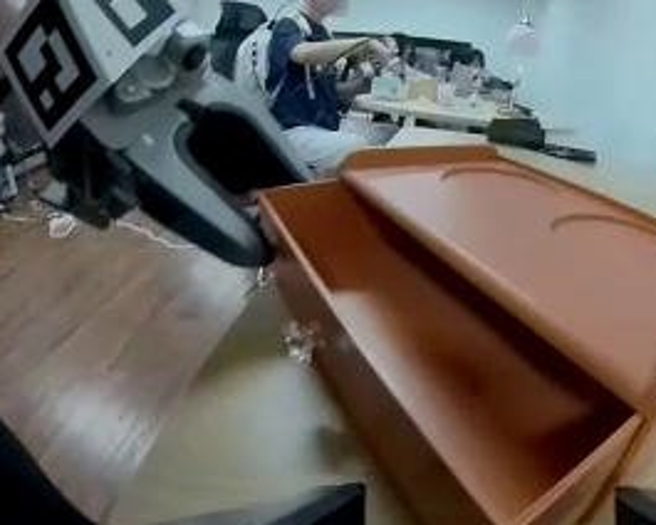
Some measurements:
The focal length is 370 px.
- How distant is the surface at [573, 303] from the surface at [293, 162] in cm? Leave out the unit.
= 22.0
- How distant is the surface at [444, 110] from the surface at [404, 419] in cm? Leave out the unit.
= 150.4
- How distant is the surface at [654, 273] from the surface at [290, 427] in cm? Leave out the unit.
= 18.1
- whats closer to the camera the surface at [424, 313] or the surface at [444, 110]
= surface at [424, 313]
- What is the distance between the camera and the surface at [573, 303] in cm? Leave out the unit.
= 11.3
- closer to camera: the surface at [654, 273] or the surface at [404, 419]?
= surface at [404, 419]
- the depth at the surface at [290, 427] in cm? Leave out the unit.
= 16.7
